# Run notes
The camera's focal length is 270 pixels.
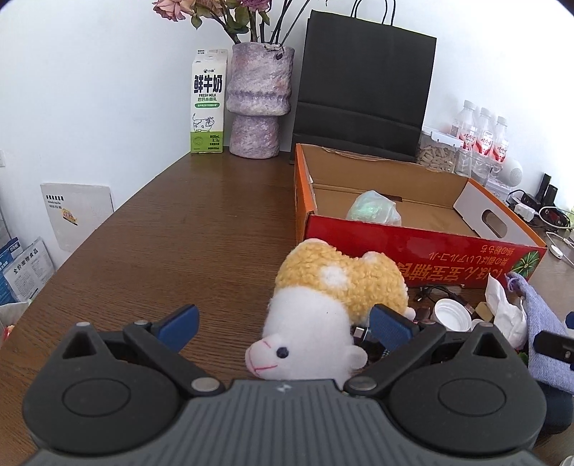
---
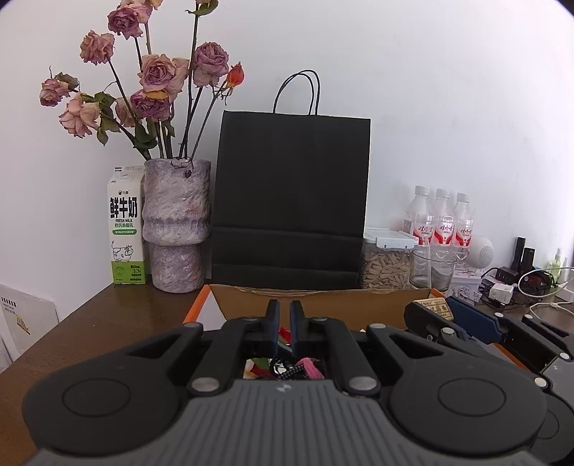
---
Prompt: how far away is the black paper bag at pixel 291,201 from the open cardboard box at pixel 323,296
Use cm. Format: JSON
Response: {"answer_cm": 17}

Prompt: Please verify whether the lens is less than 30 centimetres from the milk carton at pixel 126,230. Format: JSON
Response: {"answer": false}

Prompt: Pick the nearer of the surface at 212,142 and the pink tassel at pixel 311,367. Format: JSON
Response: {"answer": "pink tassel at pixel 311,367"}

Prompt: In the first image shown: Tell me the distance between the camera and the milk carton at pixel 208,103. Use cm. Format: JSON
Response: {"answer_cm": 49}

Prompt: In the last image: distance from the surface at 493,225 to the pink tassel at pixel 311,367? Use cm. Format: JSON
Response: {"answer_cm": 69}

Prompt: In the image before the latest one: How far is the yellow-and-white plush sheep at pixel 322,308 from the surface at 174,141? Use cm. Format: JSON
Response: {"answer_cm": 64}

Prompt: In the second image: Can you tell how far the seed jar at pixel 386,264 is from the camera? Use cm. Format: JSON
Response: {"answer_cm": 46}

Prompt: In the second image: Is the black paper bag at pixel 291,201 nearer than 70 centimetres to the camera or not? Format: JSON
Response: {"answer": true}

